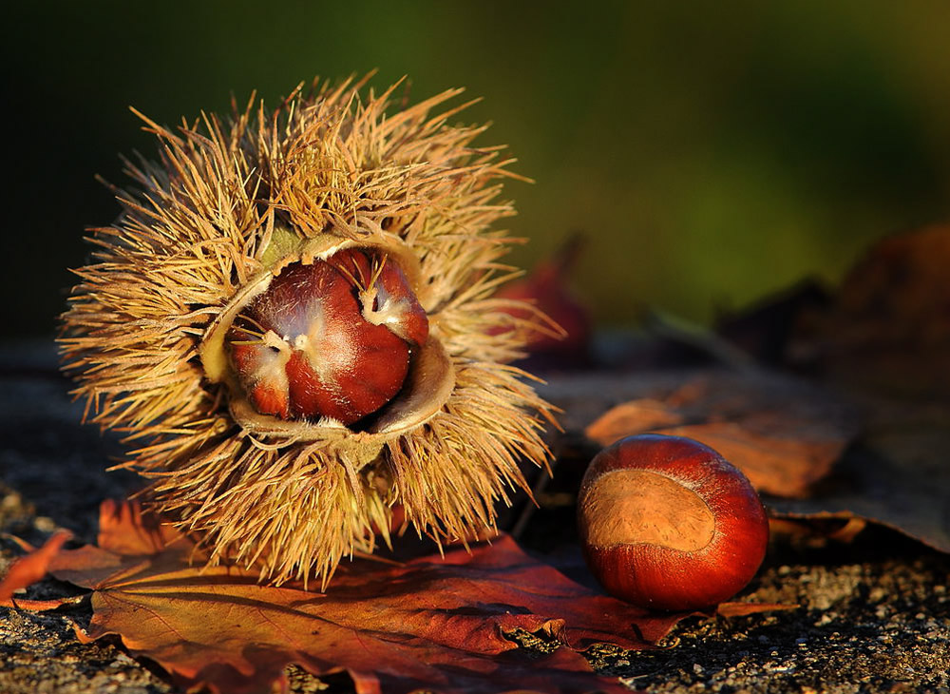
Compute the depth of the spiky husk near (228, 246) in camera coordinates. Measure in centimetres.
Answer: 21.2 centimetres
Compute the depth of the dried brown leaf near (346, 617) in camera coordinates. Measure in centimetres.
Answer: 20.3 centimetres
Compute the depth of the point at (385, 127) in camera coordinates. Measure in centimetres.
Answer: 22.6 centimetres
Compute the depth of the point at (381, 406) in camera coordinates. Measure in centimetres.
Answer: 22.1 centimetres
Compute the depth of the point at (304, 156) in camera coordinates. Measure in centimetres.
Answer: 21.6 centimetres
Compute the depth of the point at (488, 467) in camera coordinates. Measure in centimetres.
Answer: 22.1 centimetres
